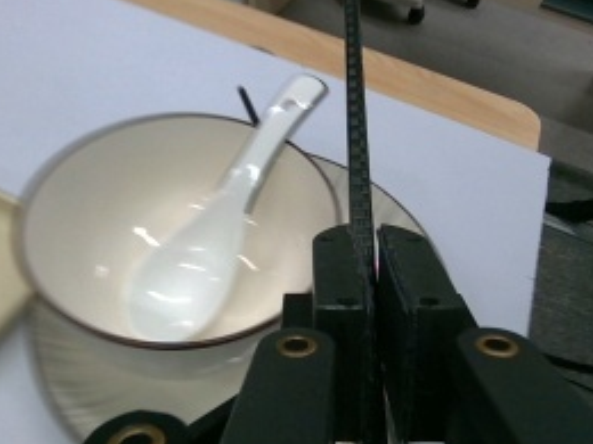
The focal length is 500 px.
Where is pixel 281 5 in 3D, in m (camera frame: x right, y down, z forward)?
(-0.044, -0.675, 1.568)

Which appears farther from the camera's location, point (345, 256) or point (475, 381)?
point (345, 256)

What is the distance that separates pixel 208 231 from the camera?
215mm

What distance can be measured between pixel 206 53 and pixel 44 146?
0.469 ft

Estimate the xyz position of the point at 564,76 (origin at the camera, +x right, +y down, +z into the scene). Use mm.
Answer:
(923, -503, 1666)

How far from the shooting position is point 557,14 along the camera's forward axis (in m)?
1.129

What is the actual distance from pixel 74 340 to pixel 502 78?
1.688 metres

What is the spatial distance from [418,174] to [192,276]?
172mm

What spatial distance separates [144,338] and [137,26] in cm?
28.8

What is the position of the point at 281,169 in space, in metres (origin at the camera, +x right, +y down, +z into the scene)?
(-0.006, -0.022, 0.212)

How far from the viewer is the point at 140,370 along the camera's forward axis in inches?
6.48

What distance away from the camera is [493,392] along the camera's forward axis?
58 mm

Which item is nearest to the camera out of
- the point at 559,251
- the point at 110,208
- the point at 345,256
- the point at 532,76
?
the point at 345,256

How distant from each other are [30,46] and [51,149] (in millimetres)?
115

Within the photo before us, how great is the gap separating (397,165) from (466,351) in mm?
265

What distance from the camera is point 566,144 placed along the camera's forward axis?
4.655 feet

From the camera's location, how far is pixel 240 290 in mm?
208

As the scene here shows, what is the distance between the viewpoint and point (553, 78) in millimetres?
1651

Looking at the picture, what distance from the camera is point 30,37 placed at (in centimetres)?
37.1

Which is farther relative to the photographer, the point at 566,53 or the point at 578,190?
the point at 566,53

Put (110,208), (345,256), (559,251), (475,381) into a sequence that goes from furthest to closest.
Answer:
(559,251)
(110,208)
(345,256)
(475,381)

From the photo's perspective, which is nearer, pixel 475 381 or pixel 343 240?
pixel 475 381

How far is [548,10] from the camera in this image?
113.1cm
